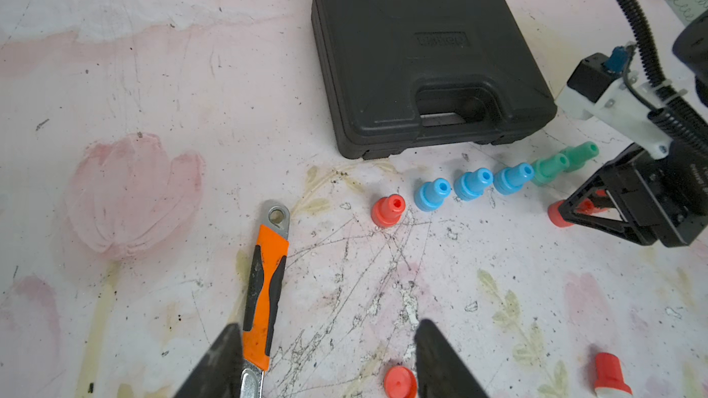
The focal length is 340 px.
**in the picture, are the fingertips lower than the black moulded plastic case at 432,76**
yes

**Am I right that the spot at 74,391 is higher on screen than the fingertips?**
no

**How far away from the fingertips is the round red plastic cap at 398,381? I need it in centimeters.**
23.1 centimetres

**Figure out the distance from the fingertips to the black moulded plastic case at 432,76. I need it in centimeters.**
28.5 centimetres

